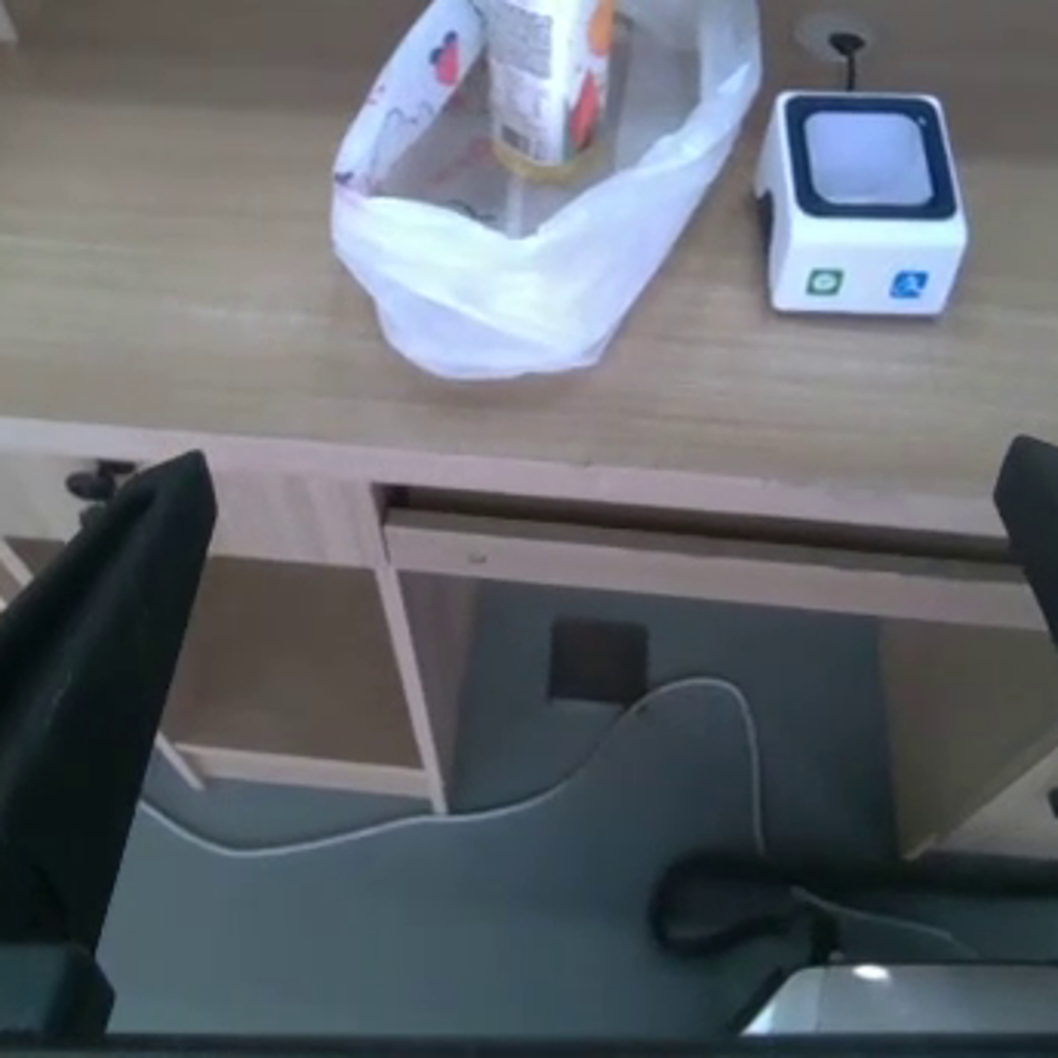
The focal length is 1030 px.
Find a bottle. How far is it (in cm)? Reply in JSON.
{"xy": [530, 87], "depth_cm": 58.0}
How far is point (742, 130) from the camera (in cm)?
66.1
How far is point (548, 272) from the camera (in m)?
0.481
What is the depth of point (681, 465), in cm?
51.3
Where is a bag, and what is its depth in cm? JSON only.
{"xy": [502, 299], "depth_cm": 49.2}
